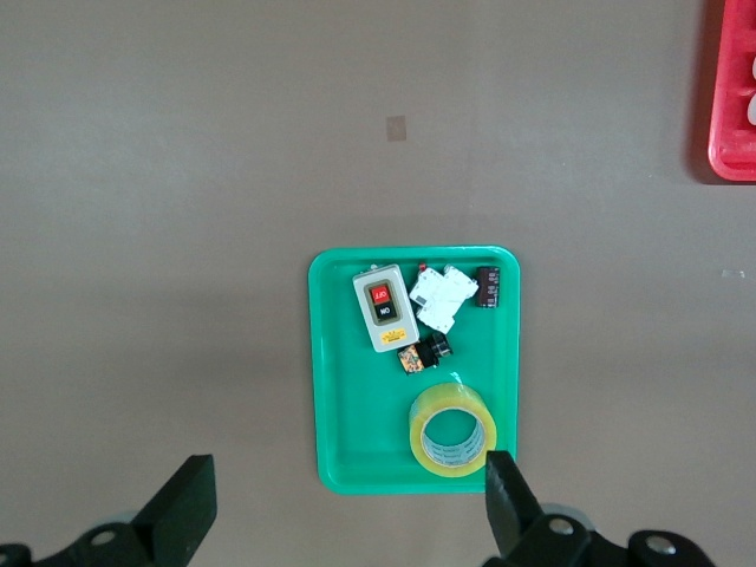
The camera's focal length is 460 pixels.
Query: Quick check: width of the tape?
[A] 4.4 cm
[B] 6.9 cm
[C] 2.8 cm
[D] 10.7 cm
Result: D
Query: Estimate the camera's range to the tape.
[A] 59.3 cm
[B] 29.9 cm
Result: A
